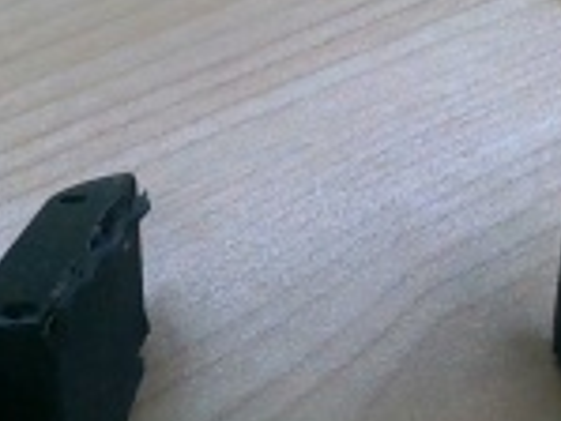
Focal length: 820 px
pixel (148, 332) camera depth ... 4.2 inches
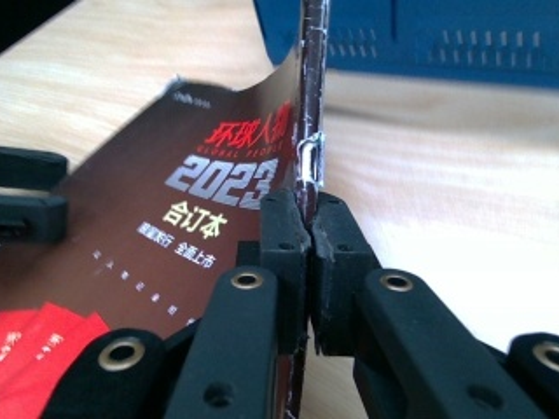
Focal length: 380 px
pixel (551, 192) camera depth ... 6.2 inches
